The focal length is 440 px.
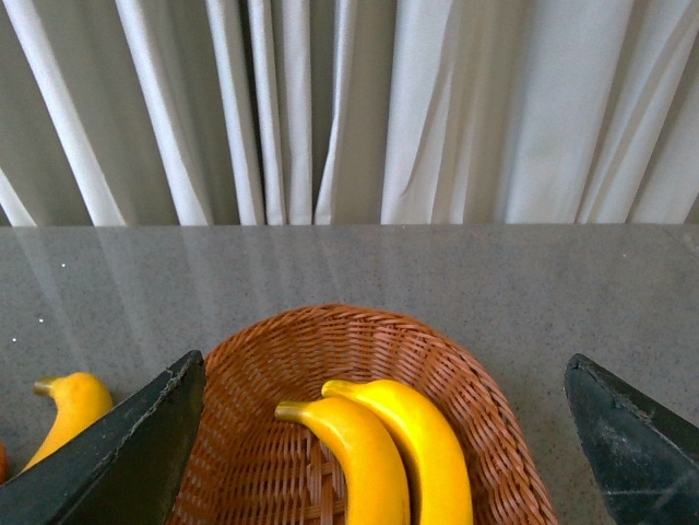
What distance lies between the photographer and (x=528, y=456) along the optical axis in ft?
0.849

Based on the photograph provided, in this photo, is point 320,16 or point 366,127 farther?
point 366,127

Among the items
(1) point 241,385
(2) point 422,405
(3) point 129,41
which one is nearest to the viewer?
(2) point 422,405

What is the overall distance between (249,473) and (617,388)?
0.930ft

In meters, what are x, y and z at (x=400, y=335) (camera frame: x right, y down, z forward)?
(0.041, 0.055, 0.357)

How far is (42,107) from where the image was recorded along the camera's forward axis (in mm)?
583

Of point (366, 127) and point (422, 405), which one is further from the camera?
point (366, 127)

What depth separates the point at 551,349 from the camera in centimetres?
42.3

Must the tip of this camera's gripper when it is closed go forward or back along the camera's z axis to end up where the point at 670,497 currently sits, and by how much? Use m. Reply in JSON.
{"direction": "back", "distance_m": 0.029}

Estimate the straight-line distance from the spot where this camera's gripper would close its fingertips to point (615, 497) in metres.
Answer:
0.052

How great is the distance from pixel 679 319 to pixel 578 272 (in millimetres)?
113

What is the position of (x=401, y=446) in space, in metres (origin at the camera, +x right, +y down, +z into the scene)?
(0.034, 0.119, 0.288)

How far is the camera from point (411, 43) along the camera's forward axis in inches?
18.91

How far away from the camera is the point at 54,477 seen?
61 millimetres

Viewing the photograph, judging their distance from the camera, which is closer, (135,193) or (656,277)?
(656,277)

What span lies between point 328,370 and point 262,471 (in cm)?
9.9

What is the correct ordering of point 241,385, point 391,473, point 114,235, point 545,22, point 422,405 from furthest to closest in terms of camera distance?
point 114,235, point 545,22, point 241,385, point 422,405, point 391,473

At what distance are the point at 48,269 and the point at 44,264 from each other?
17mm

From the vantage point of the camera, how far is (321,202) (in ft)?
2.020

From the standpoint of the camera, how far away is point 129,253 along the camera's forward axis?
1.911 ft

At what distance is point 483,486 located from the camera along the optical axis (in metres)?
0.271

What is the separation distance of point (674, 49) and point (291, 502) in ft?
1.938

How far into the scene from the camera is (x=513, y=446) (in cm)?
26.4

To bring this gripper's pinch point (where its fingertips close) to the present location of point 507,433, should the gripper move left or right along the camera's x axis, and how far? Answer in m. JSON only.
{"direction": "right", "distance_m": 0.092}

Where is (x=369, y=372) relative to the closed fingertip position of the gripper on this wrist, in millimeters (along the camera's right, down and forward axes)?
(9, 67, 272)

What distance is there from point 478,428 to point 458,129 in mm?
386

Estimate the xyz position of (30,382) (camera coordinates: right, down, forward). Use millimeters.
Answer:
(-296, 106, 399)
